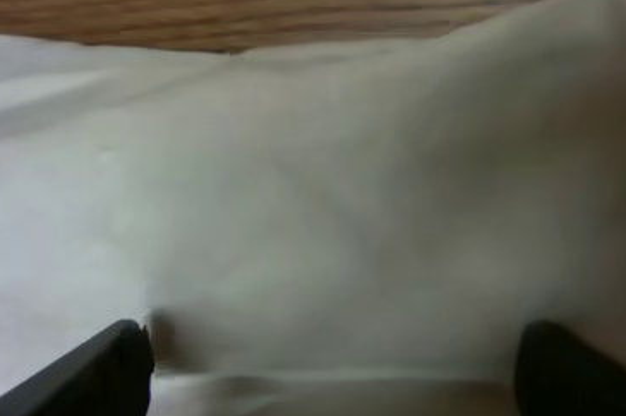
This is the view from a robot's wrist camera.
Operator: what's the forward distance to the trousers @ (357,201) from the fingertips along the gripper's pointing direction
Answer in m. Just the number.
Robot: 0.023
